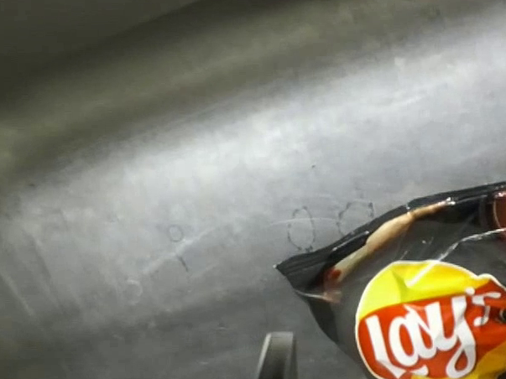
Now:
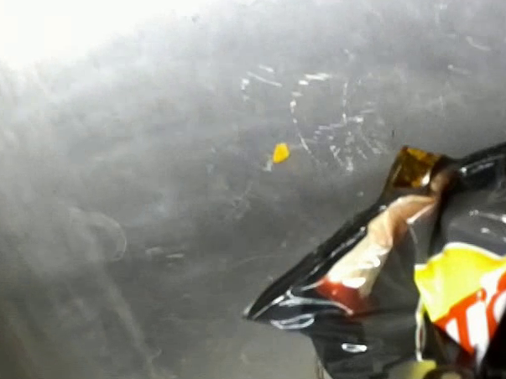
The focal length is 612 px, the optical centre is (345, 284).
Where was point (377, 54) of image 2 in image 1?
hidden
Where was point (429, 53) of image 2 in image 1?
out of view
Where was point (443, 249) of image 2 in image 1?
moved
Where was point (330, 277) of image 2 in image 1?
moved
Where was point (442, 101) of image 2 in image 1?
out of view
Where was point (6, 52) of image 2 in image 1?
[127, 270]
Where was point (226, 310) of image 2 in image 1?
out of view
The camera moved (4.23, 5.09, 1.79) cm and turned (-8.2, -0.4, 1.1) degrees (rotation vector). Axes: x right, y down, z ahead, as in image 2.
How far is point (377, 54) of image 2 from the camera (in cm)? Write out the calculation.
Match in image 1: hidden, so can't triangulate
Depth ≈ 22.9 cm
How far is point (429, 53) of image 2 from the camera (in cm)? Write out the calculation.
Match in image 1: out of view, so can't triangulate
Depth ≈ 22.6 cm
